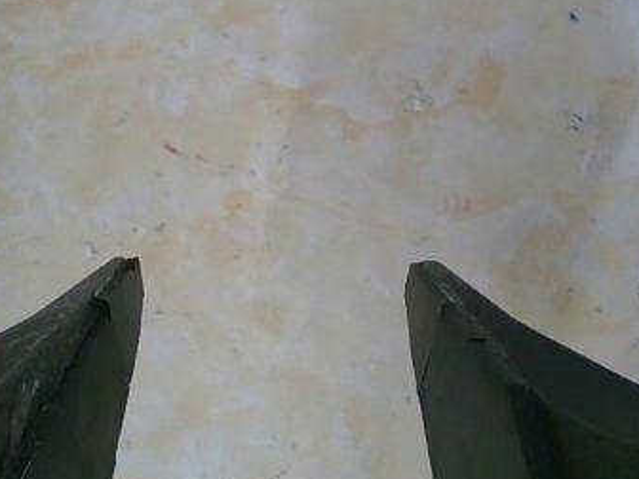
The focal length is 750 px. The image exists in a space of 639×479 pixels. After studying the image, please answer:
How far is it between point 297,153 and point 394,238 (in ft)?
0.173

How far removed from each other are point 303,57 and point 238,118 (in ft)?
0.126

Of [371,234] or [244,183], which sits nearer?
[371,234]

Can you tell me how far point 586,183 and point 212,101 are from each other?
155 mm

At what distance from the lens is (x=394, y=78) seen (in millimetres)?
279

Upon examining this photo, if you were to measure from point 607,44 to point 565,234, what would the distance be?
0.065 metres

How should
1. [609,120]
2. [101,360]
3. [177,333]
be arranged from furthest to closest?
1. [177,333]
2. [609,120]
3. [101,360]

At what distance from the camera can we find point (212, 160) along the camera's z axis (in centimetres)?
31.7

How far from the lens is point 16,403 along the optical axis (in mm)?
81

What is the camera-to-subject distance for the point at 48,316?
0.106m

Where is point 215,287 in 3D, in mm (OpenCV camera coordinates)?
(-44, 20, 321)

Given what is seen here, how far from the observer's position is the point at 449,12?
0.268 meters

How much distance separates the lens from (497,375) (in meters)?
0.090

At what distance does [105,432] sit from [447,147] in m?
0.184

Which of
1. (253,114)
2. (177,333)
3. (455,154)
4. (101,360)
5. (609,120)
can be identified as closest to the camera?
(101,360)

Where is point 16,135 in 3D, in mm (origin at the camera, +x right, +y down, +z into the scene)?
(-153, -52, 367)

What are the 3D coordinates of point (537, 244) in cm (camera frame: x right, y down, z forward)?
(7.5, 0.1, 26.2)

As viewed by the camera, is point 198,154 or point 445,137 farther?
point 198,154

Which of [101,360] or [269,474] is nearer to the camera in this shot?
[101,360]

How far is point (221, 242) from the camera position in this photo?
1.044 feet

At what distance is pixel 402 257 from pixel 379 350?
0.037m

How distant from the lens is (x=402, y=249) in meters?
0.284

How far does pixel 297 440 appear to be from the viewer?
1.014 feet
